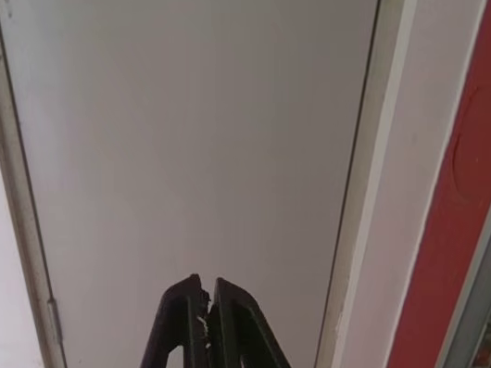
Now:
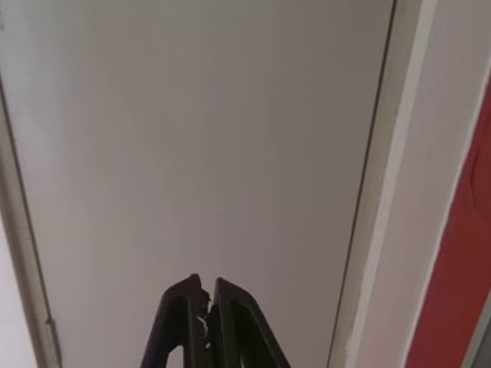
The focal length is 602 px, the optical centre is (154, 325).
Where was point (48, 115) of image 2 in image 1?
[52, 99]
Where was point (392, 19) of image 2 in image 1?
[378, 9]
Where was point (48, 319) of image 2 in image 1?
[50, 298]
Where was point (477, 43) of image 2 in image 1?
[458, 32]
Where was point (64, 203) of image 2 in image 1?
[66, 185]
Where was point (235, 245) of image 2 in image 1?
[230, 226]
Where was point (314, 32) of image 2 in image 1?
[305, 21]
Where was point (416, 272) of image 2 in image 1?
[402, 253]
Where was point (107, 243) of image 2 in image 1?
[107, 224]
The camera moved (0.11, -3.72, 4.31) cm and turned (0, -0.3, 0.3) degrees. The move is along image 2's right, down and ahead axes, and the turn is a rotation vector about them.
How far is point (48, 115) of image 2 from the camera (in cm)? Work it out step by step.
In image 1: (52, 99)
Lens distortion: small
Corrected for the turn = (52, 99) rotated by (0, 0.3, -0.3) degrees = (54, 100)
Parallax in y = 100 − 115 = -15 px
Pixels from centre = 100 − 325 = -225 px
Depth = (focal length × move down − pixels from centre × move ahead) ÷ parallax = (602 × (-3.72) − (-225) × 4.31) ÷ (-15) = (-2239.44 − (-969.75)) ÷ (-15) = -1269.69 ÷ (-15) = 84.6 cm
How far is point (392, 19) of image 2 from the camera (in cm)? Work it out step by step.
In image 1: (378, 9)
Lens distortion: small
Corrected for the turn = (378, 9) rotated by (0, 0.3, -0.3) degrees = (380, 7)
Parallax in x = 380 − 392 = -12 px
Pixels from centre = 380 − 154 = 226 px
Depth = (focal length × move right − pixels from centre × move ahead) ÷ parallax = (602 × 0.11 − 226 × 4.31) ÷ (-12) = (66.22 − 974.06) ÷ (-12) = -907.84 ÷ (-12) = 75.7 cm
